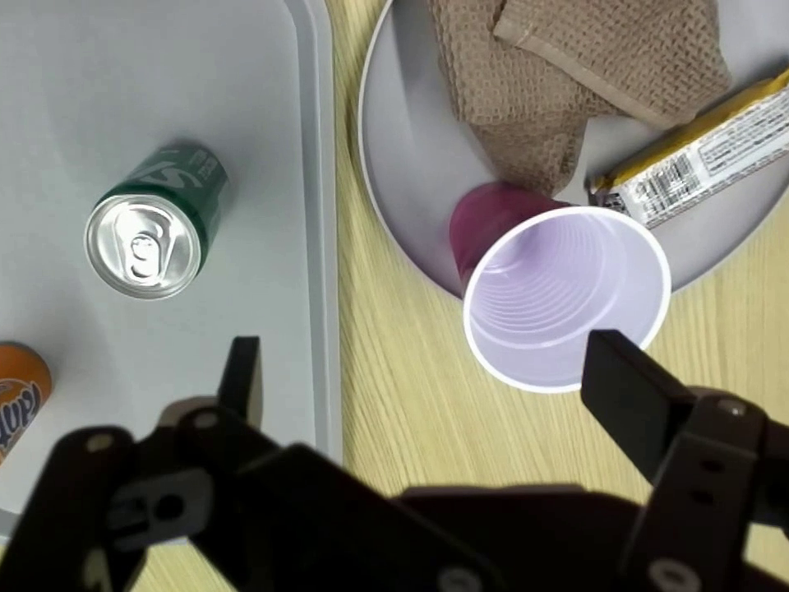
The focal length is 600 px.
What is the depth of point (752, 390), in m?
0.431
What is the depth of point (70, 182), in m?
0.372
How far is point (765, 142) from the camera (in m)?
0.332
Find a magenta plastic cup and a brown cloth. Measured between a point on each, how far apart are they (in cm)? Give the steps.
Magenta plastic cup: at (562, 265), depth ~ 35.1 cm
Brown cloth: at (551, 62), depth ~ 28.9 cm
Difference across the image ~ 10.0 cm
Depth difference = 35.1 - 28.9 = 6.2 cm
Straight-line distance = sqrt(difference across the image**2 + depth difference**2) = sqrt(10.0**2 + 6.2**2) = 11.8 cm
